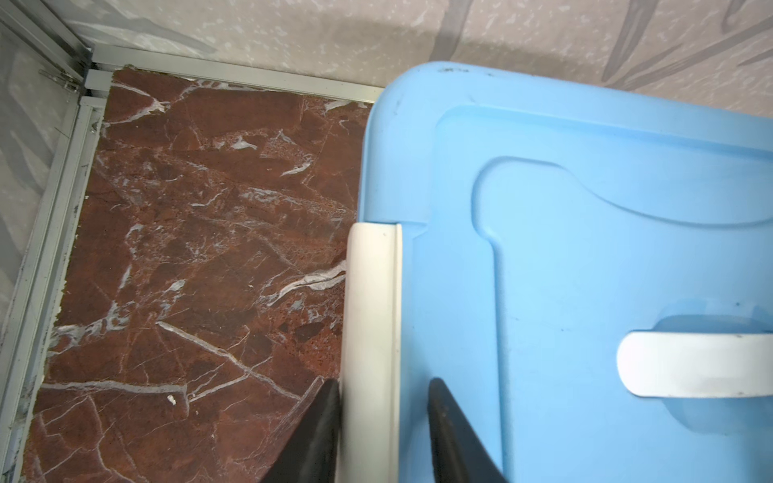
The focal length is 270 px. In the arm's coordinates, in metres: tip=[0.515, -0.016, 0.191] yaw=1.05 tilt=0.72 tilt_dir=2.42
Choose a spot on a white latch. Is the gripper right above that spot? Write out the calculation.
White latch: pixel (372, 314)
Going straight down, the gripper lands at: (383, 397)
Offset right in the image ≈ -0.005 m
Offset up in the image ≈ 0.026 m
Image right, in the arm's axes = (cos(yaw), sin(yaw)) = (cos(1.05), sin(1.05)) = (0.498, 0.867)
Image up, in the arm's axes = (-sin(yaw), cos(yaw)) = (-0.867, 0.498)
Move = offset right * image right + offset up * image up = -0.005 * (0.498, 0.867) + 0.026 * (-0.867, 0.498) = (-0.025, 0.009) m
New position = tip + move = (0.515, -0.016) + (-0.025, 0.009) = (0.490, -0.007) m
Distance to move = sqrt((-0.025)^2 + 0.009^2) = 0.027 m
Lined up (within 0.02 m)? 0.027 >= 0.02, so no
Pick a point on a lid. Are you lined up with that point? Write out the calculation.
Lid: pixel (585, 250)
Going straight down, the gripper lands at: (383, 397)
Offset right in the image ≈ 0.089 m
Offset up in the image ≈ 0.050 m
Image right, in the arm's axes = (cos(yaw), sin(yaw)) = (cos(1.05), sin(1.05)) = (0.498, 0.867)
Image up, in the arm's axes = (-sin(yaw), cos(yaw)) = (-0.867, 0.498)
Move = offset right * image right + offset up * image up = 0.089 * (0.498, 0.867) + 0.050 * (-0.867, 0.498) = (0.001, 0.102) m
New position = tip + move = (0.515, -0.016) + (0.001, 0.102) = (0.516, 0.086) m
Distance to move = sqrt(0.001^2 + 0.102^2) = 0.102 m
Lined up (within 0.02 m)? 0.102 >= 0.02, so no
